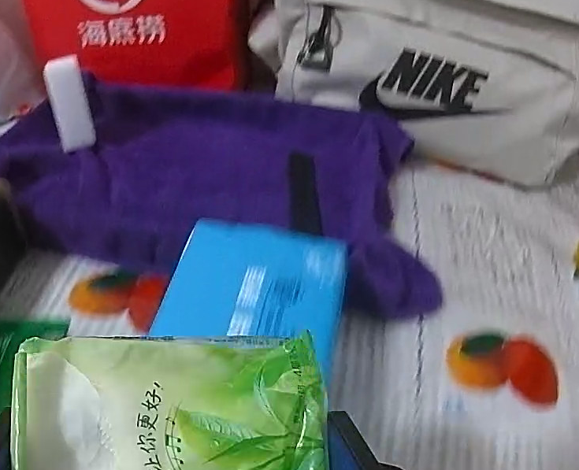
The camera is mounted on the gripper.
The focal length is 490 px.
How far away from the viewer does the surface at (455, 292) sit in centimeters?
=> 32.3
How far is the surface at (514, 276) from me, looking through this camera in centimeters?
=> 34.2
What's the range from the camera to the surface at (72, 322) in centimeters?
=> 28.0
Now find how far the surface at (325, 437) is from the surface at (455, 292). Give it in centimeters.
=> 24.7
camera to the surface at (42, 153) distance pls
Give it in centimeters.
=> 38.8
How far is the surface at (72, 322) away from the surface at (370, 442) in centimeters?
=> 19.5
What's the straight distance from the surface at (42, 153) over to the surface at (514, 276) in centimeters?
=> 40.5
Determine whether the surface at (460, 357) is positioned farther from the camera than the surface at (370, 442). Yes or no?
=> yes
